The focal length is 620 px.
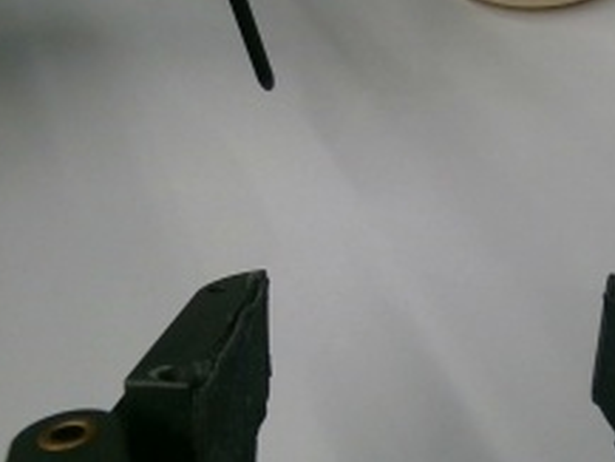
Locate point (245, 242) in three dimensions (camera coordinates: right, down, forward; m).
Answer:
(-0.023, 0.005, 0.239)

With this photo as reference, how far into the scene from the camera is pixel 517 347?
18.6cm

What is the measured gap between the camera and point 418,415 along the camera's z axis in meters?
0.179

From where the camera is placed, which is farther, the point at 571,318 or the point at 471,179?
the point at 471,179

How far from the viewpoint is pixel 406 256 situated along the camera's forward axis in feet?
0.713

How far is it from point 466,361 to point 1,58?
0.310m

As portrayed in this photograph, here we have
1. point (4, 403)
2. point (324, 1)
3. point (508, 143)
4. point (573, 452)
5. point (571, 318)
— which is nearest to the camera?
point (573, 452)

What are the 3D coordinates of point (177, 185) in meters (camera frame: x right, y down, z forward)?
(-0.054, -0.019, 0.267)

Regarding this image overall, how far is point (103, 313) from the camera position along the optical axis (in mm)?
232

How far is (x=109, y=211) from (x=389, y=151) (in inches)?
4.67

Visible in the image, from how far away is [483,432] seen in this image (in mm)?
172

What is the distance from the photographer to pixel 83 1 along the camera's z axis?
386 millimetres

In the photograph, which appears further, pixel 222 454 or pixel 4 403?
pixel 4 403

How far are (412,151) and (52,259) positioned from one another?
0.491 feet

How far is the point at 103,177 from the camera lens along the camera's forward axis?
28.1cm

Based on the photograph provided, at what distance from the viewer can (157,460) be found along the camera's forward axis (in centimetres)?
7.1

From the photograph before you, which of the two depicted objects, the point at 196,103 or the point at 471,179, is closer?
the point at 471,179

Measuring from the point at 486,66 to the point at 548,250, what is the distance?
10.6cm

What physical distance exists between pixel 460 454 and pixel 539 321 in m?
0.051

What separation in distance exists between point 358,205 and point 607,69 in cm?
12.6

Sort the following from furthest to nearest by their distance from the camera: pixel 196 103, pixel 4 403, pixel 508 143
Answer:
pixel 196 103 > pixel 508 143 > pixel 4 403

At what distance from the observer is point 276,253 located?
232 mm

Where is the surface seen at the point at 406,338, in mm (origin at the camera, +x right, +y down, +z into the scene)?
(32, 35, 196)
